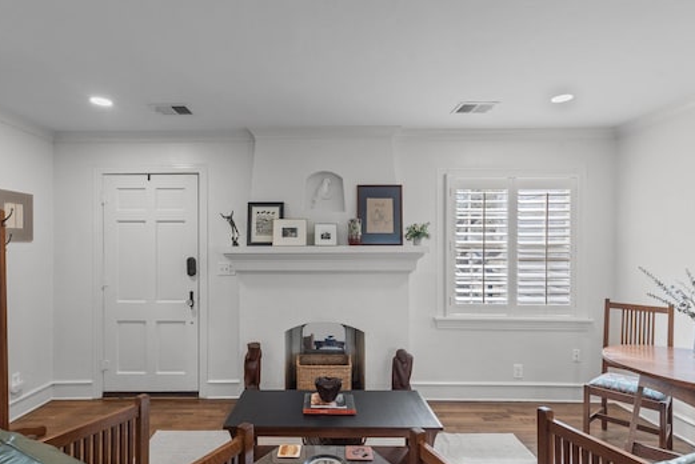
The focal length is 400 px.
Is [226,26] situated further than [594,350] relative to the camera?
No

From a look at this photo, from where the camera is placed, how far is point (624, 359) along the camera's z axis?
2448mm

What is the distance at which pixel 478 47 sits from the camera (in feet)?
7.04

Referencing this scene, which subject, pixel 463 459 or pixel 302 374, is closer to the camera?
pixel 463 459

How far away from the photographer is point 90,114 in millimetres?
3103

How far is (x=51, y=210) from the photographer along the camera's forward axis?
3.63 metres

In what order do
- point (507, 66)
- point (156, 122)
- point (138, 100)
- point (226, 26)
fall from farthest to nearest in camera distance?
point (156, 122) > point (138, 100) > point (507, 66) > point (226, 26)

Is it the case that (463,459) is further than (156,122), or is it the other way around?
(156,122)

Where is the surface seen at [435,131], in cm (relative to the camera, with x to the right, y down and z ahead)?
(80, -93, 380)

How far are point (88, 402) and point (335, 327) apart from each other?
2.38 metres

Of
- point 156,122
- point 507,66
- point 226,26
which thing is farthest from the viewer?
point 156,122

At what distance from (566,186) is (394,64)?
2366mm

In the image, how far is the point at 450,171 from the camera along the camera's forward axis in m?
3.82

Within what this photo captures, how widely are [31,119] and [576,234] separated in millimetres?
4877

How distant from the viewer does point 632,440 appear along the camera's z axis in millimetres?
2501

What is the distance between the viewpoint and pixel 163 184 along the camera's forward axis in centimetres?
373

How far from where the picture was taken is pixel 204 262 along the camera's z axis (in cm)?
373

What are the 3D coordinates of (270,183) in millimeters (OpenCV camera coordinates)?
(-712, -444, 3635)

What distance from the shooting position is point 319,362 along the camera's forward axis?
3573mm

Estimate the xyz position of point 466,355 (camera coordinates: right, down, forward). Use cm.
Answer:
(108, 114, 382)

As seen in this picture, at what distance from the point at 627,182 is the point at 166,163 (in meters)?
4.19

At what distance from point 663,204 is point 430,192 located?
1.78 metres

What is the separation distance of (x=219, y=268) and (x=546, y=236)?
303 centimetres
